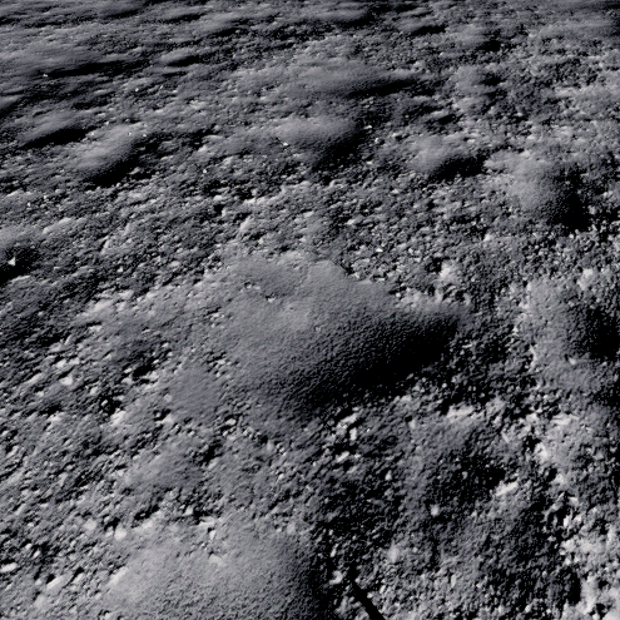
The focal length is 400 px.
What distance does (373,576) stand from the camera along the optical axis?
1811mm

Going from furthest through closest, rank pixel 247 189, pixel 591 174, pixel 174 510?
pixel 591 174, pixel 247 189, pixel 174 510

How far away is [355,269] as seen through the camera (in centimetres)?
298

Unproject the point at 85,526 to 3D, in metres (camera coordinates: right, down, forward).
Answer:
(-1.07, 1.02, 1.87)

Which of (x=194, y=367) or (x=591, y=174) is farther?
(x=591, y=174)

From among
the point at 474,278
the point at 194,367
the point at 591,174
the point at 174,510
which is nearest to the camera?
the point at 174,510

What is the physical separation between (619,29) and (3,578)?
9900 millimetres

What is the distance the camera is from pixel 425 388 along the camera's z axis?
2380mm

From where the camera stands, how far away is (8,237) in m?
3.09

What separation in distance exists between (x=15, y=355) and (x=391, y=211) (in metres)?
2.95

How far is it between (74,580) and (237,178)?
10.3 feet

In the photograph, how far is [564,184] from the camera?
3.77 meters

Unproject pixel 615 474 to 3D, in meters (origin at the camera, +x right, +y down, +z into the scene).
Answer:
(1.54, 0.83, 2.12)

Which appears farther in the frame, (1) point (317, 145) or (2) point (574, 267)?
(1) point (317, 145)

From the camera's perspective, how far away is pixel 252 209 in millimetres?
3406

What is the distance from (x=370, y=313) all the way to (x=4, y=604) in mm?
2349

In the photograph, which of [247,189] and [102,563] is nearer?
[102,563]

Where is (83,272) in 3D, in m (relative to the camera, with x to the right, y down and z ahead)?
(-1.68, -0.28, 2.87)

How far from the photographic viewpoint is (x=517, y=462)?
214cm

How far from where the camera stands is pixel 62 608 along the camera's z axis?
169 cm

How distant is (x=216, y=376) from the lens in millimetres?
2381

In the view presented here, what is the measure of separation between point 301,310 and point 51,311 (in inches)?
66.4

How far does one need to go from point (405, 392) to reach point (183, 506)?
1.33 m
